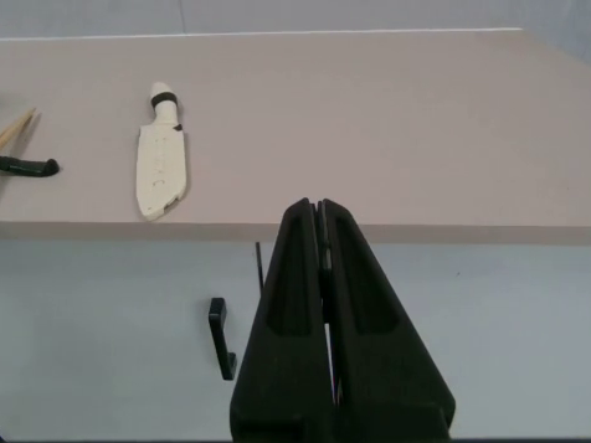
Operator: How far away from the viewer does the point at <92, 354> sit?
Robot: 463 mm
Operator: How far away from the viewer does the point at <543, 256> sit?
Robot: 351 mm
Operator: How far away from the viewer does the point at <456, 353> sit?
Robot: 452 mm
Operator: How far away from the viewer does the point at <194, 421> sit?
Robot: 576 mm
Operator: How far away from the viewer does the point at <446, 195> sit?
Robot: 341 mm
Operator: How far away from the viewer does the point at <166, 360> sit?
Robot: 470 mm
